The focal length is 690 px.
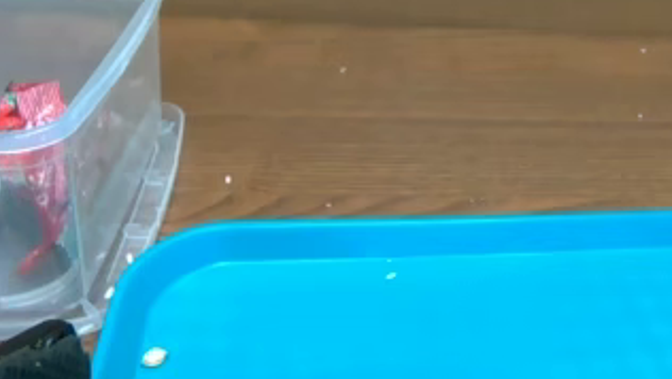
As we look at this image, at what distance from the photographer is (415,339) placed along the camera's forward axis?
0.317 m

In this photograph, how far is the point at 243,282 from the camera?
13.61 inches

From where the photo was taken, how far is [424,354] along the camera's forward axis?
30.9 centimetres

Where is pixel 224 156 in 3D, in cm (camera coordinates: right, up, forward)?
(-6.7, 2.1, 43.5)

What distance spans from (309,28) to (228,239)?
0.934ft

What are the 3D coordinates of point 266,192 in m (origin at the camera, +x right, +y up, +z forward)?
(-0.038, -0.001, 0.406)

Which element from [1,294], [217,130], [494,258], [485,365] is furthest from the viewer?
[217,130]

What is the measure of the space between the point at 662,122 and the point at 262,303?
32.4 centimetres

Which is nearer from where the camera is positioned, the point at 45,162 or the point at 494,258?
the point at 45,162

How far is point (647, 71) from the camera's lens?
544 millimetres

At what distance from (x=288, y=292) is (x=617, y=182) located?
0.219 m

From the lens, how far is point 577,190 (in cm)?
41.2

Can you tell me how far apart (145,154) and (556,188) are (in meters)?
0.241

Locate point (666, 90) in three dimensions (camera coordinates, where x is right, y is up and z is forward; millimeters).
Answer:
(264, 78, 520)

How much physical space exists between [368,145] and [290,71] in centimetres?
11.5

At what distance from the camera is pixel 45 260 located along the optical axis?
31.9cm

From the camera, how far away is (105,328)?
30.4 cm

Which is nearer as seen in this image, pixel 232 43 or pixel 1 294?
pixel 1 294

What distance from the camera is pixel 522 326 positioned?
0.322m

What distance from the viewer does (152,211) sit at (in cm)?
38.2

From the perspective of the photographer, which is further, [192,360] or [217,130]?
[217,130]

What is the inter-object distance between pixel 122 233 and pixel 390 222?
0.136 meters

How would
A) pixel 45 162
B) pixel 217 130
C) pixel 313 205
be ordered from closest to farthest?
pixel 45 162 < pixel 313 205 < pixel 217 130
